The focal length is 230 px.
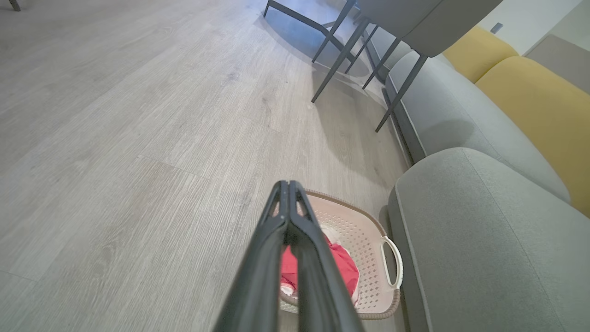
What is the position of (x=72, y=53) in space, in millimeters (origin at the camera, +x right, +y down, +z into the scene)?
(-689, -323, 667)

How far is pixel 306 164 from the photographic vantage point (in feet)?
2.608

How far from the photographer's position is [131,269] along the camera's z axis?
1.319 ft

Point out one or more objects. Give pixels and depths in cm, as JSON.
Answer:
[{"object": "basket", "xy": [368, 240], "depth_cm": 53.5}]

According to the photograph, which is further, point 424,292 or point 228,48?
point 228,48

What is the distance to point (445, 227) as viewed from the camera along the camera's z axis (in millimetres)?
519

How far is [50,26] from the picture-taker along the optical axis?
0.695 m

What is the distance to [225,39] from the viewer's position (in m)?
1.114

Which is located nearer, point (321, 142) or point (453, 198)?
point (453, 198)

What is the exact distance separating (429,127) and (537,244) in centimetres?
71.1

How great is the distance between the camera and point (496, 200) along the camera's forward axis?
495mm

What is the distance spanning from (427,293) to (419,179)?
29.6cm

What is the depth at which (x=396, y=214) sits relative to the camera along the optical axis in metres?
0.683

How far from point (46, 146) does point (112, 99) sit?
8.29 inches

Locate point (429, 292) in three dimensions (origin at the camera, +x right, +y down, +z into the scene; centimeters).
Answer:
(30.4, 30.1, 48.6)

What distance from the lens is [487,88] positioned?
61.17 inches

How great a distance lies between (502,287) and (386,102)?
1.296 m

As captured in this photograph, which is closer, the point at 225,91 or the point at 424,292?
the point at 424,292
